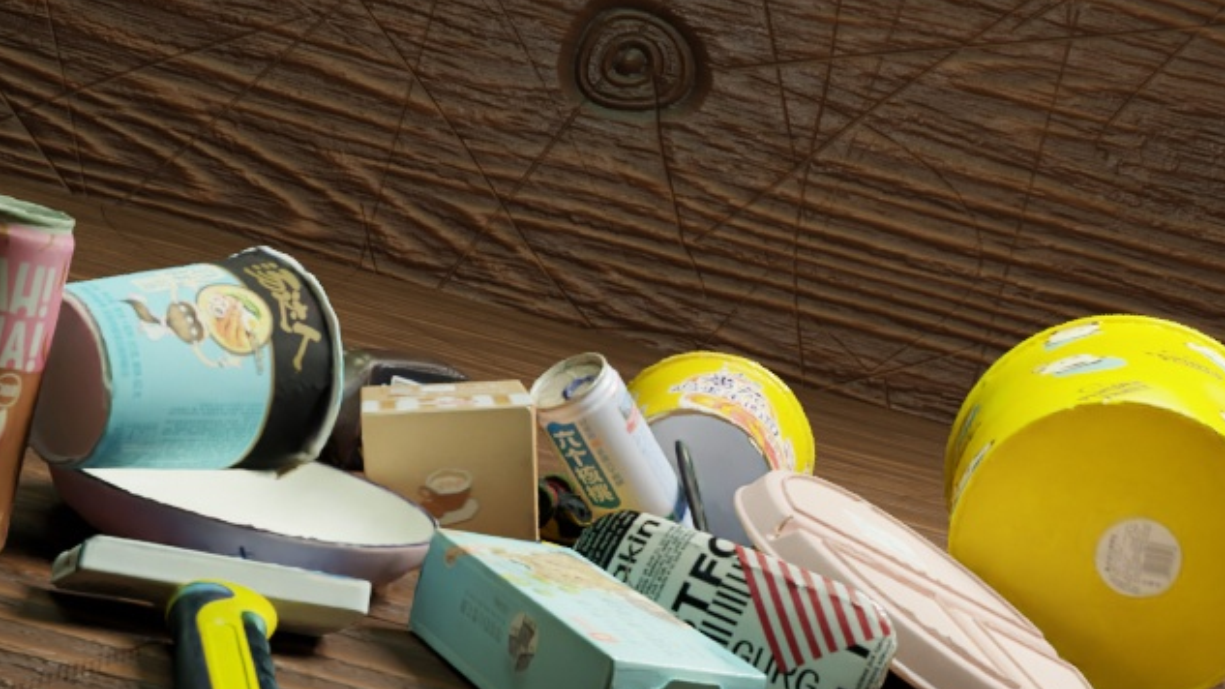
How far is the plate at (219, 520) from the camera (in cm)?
85.6
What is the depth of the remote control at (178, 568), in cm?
72.8
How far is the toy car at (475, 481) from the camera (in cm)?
109.1
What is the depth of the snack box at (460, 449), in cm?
98.3
